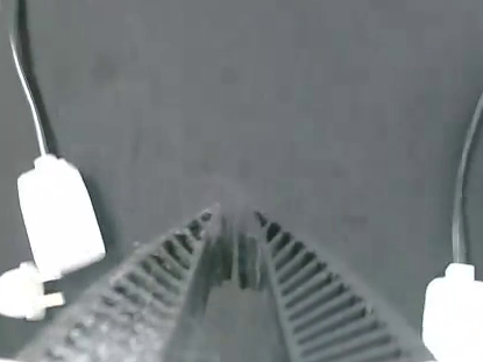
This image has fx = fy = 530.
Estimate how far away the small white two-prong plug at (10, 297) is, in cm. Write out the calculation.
Real span ≈ 2.4 cm
Edges: (0, 276), (20, 318)
Span in pixels = √((20 − 0)² + (318 − 276)²) = 47 px
Distance = focal length × real span ÷ span in pixels = 530 × 2.4 ÷ 47 = 27.1 cm
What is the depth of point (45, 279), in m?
0.279
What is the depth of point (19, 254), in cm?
28.3
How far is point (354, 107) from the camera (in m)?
0.288
